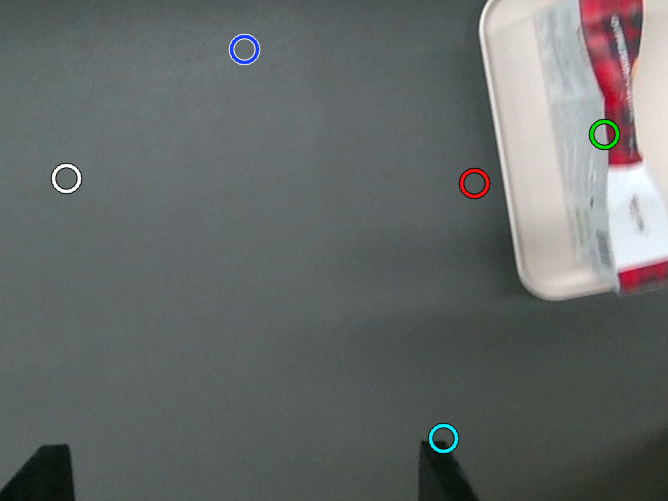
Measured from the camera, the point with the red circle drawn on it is 0.528 metres away.
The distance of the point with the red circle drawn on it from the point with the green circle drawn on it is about 0.109 metres.
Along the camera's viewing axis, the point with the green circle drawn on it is 0.458 metres out.
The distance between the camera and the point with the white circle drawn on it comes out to 0.527 metres.
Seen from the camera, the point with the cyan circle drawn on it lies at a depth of 0.576 metres.
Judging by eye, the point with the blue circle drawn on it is 0.506 metres from the camera.
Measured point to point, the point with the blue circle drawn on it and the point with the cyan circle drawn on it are 0.402 metres apart.
